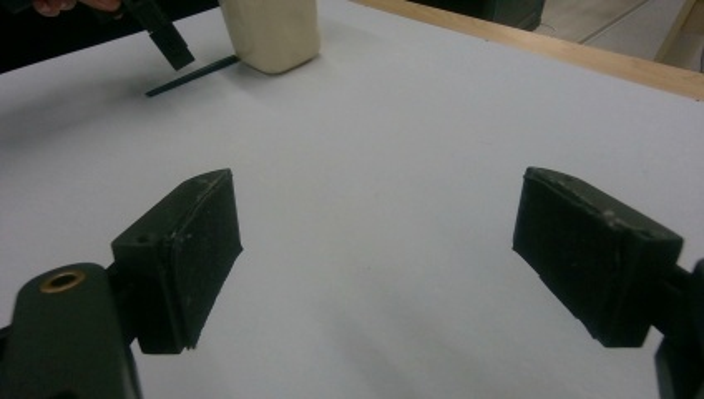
estimated depth of the cup seen at column 271, row 32 = 35 cm
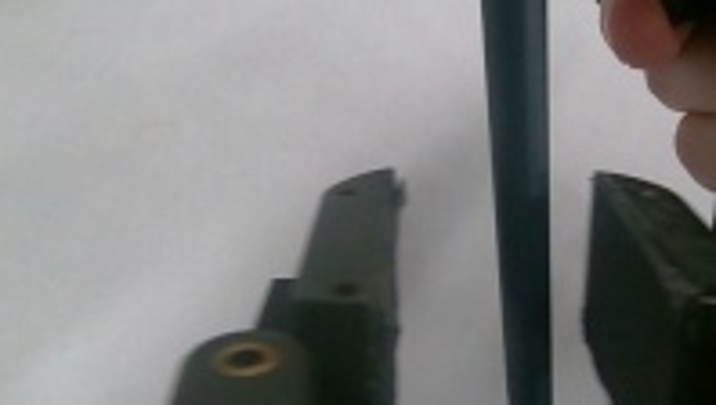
estimated depth of point column 48, row 182 = 19 cm
